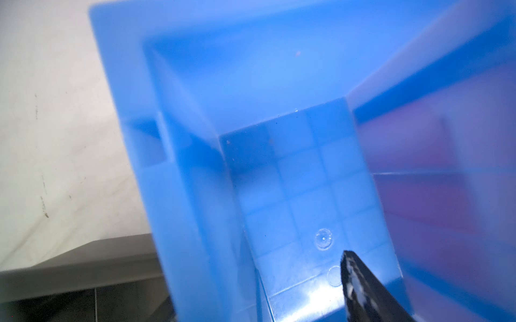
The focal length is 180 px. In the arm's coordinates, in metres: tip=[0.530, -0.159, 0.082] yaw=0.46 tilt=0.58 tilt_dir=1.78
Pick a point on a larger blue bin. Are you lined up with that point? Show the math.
Larger blue bin: at (258, 181)
Spot straight below the gripper: (256, 232)
Error right in the picture: about 0.002 m
Error up in the picture: about 0.039 m
Picture right, in the arm's axes = (cos(yaw), sin(yaw)) = (cos(0.46), sin(0.46)) = (0.896, 0.444)
Picture up, in the arm's axes = (-sin(yaw), cos(yaw)) = (-0.444, 0.896)
Move = error right * picture right + error up * picture up = 0.002 * (0.896, 0.444) + 0.039 * (-0.444, 0.896) = (-0.016, 0.036) m
Target = tip + move = (0.530, -0.159) + (-0.016, 0.036) = (0.514, -0.123) m
Distance to move = sqrt((-0.016)^2 + 0.036^2) = 0.039 m
Lined up (within 0.02 m)? 0.039 >= 0.02, so no
